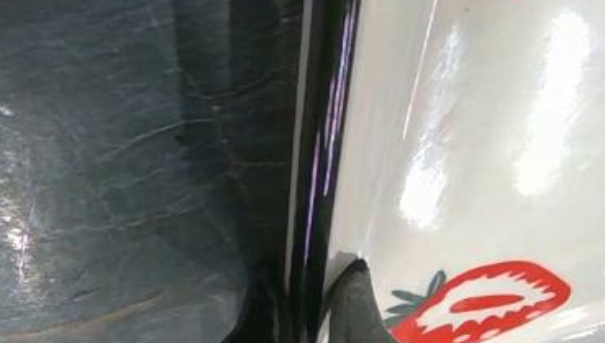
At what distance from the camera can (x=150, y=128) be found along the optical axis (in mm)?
109

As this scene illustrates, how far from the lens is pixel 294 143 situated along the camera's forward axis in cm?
12.2

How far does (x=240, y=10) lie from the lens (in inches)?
3.85

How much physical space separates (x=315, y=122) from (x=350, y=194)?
25mm

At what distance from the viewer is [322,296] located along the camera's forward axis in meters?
0.128

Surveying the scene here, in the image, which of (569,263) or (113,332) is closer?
(113,332)

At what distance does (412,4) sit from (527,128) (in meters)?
0.046

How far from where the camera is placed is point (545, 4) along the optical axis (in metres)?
0.114

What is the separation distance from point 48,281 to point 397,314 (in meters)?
0.086

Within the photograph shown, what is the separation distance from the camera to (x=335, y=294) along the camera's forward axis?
0.418 feet

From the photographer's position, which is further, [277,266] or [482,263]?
[482,263]

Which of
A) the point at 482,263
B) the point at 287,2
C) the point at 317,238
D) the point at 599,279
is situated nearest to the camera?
the point at 287,2

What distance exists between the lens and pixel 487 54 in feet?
0.389

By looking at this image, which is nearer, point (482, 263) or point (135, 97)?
point (135, 97)

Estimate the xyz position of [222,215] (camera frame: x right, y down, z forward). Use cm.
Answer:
(-1.5, 0.8, 13.0)

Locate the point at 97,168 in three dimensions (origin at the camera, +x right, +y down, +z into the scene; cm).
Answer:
(-3.2, 0.0, 11.1)

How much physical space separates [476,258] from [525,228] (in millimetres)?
14

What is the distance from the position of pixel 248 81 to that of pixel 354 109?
0.019 metres

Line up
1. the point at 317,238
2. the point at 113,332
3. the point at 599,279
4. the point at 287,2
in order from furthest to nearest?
the point at 599,279, the point at 113,332, the point at 317,238, the point at 287,2

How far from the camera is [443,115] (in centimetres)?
12.6

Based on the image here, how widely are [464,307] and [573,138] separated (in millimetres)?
60

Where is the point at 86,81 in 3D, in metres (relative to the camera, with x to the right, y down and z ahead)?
(-0.029, -0.012, 0.098)

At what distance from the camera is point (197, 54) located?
3.98 inches
